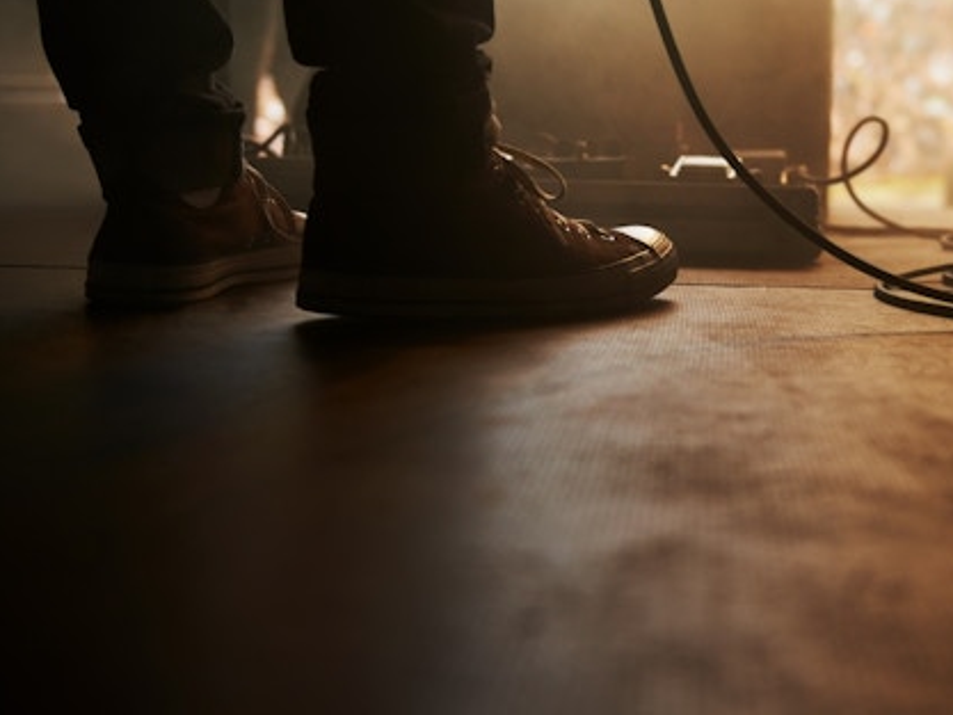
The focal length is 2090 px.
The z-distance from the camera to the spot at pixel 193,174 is 1.56 m.
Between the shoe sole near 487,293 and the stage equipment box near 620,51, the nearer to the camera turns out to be the shoe sole.
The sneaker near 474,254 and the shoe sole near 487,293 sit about 0.03 m from each other.
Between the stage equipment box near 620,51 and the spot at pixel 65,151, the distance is 1.01 m.
